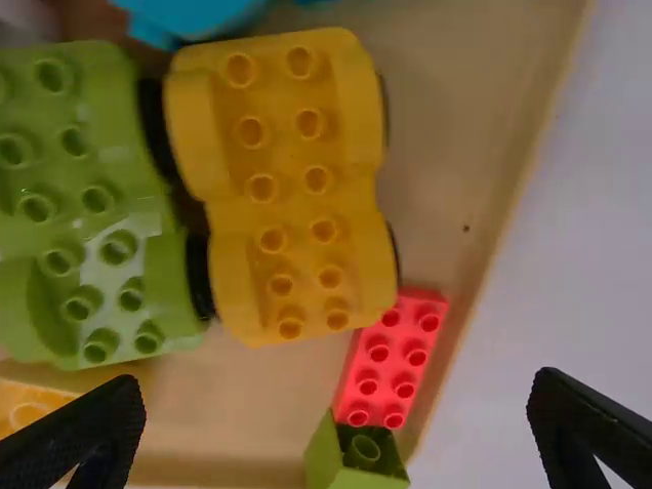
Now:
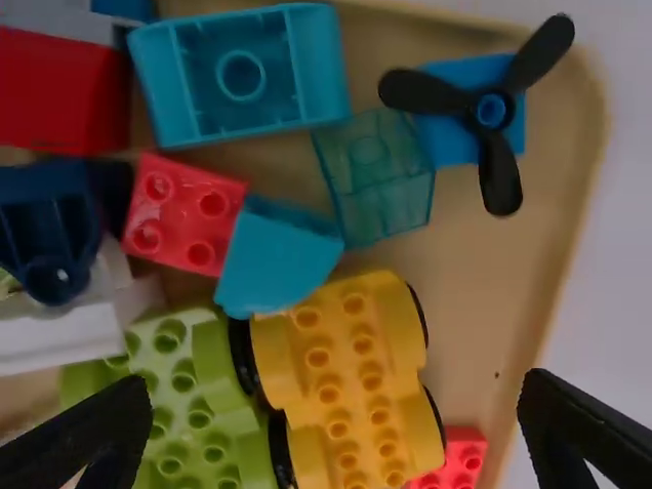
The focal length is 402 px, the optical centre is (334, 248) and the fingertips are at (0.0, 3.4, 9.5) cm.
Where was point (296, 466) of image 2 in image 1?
[218, 285]
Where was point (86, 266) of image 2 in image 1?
out of view
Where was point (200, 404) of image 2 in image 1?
[99, 176]
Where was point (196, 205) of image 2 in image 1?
out of view
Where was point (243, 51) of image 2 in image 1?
out of view
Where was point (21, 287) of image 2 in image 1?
out of view
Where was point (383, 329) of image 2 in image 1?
[336, 108]
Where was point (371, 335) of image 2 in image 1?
[320, 113]
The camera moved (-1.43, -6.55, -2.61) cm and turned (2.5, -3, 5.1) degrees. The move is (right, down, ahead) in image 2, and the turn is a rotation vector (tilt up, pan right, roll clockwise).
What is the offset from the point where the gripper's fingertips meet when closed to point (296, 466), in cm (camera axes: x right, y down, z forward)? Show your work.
In image 1: (218, 285)
Lens distortion: small
Without the rotation = (218, 285) rotated by (-2.5, 3, -5.1) degrees = (244, 311)
Shift in y = 311 - 466 = -155 px
Pixels from centre = 311 - 248 = 63 px
Depth = (focal length × move down - pixels from centre × move ahead) / shift = (402 × (-6.55) - 63 × (-2.61)) / (-155) = (-2633.1 - (-164.43)) / (-155) = -2468.67 / (-155) = 15.9 cm
Right of the camera = (x - centre x) × depth / focal length = (296 - 334) × 15.9 / 402 = -1.5 cm
Down from the camera = (y - centre y) × depth / focal length = (466 - 248) × 15.9 / 402 = 8.6 cm
Offset = (right, down, depth) - fingertips = (-1.5, 8.6, 15.9) - (0.0, 3.4, 9.5) = (-1.5, 5.2, 6.4) cm
Would closing now pinch that exact spot? no
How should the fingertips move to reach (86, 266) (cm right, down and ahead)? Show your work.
In image 1: out of view, so can't triangulate
Depth ≈ 11.5 cm
Right of the camera = (x - centre x) × depth / focal length = (86 - 334) × 11.5 / 402 = -7.1 cm
Down from the camera = (y - centre y) × depth / focal length = (266 - 248) × 11.5 / 402 = 0.5 cm
Offset = (right, down, depth) - fingertips = (-7.1, 0.5, 11.5) - (0.0, 3.4, 9.5) = (-7.1, -2.9, 2.0) cm
Would closing now pinch that exact spot? no
